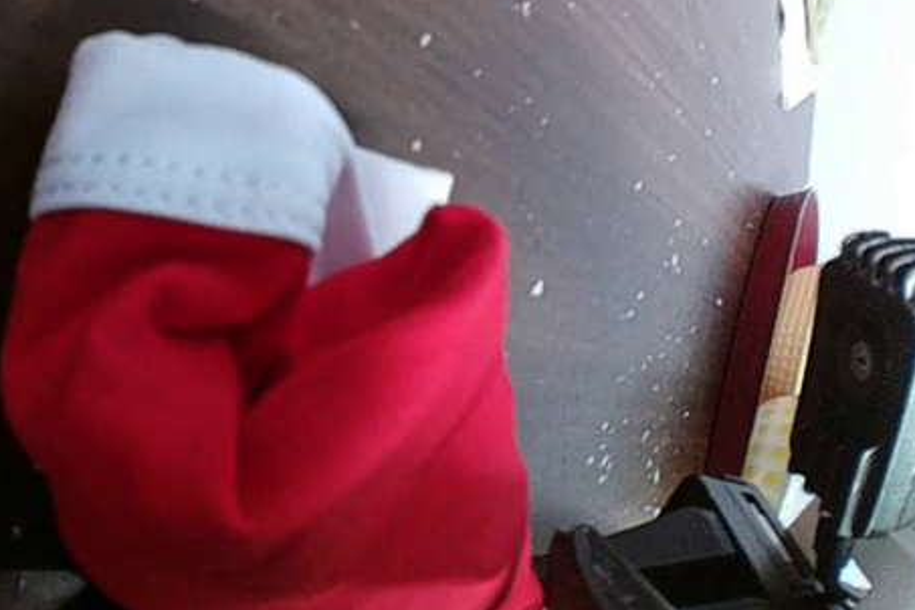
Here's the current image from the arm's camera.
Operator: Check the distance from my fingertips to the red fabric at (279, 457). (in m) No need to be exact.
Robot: About 0.04 metres from the red fabric at (279, 457).
